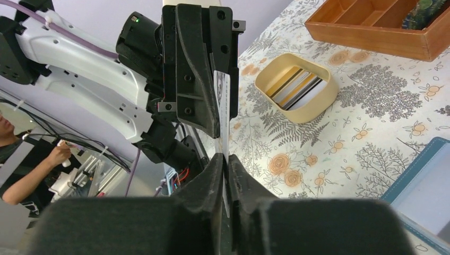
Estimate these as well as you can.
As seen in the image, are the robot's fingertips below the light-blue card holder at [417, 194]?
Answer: no
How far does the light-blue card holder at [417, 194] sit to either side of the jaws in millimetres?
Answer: right by 193
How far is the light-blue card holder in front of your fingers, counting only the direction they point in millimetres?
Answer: 16
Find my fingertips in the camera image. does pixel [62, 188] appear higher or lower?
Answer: lower
